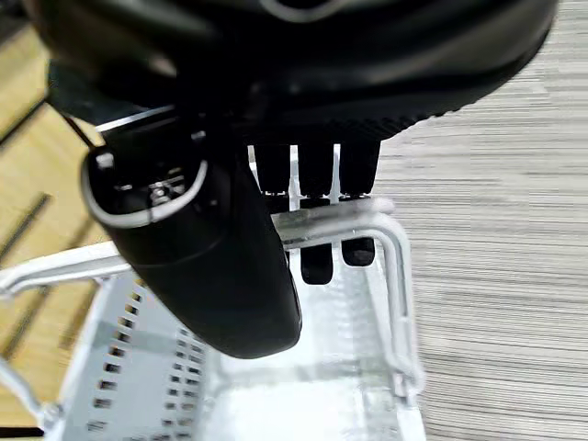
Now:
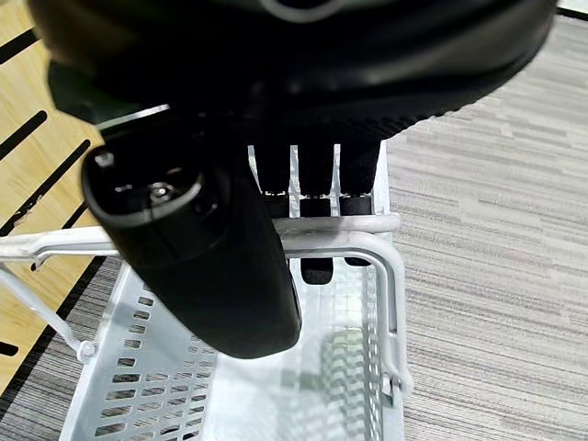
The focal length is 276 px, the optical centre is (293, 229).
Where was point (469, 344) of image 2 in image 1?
[555, 347]
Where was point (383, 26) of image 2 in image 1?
on the gripper
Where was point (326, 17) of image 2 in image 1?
on the gripper
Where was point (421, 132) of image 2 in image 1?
hidden
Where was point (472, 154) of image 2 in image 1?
[506, 123]
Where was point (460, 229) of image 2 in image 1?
[513, 211]
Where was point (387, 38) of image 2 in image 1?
on the gripper
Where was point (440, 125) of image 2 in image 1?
hidden
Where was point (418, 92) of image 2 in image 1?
on the gripper
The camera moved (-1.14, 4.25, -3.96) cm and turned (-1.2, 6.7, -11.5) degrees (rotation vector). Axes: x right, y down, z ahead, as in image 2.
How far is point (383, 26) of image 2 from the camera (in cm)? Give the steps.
In image 1: it moves with the camera, so can't triangulate
Depth by eye: about 4.2 cm
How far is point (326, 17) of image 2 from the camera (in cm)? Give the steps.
In image 1: it moves with the camera, so can't triangulate
Depth by eye: about 4.1 cm
